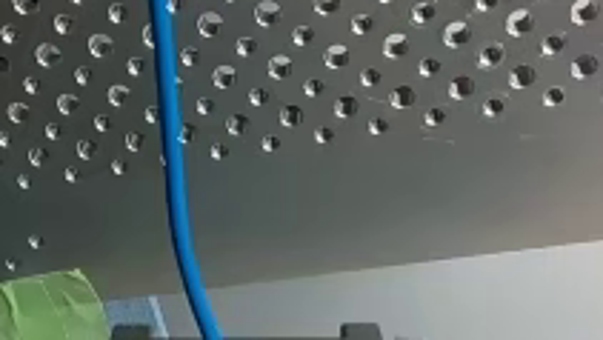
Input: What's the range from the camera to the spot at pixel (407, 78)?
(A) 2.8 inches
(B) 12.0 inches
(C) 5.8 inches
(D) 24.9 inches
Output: B
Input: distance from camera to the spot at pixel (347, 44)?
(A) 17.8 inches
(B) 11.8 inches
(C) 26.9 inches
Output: B
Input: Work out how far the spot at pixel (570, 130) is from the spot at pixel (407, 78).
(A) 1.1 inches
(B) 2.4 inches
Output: B
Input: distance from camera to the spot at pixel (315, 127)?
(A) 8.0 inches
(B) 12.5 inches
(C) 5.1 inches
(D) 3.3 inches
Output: B
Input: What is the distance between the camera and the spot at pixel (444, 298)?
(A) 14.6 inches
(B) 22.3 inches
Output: A
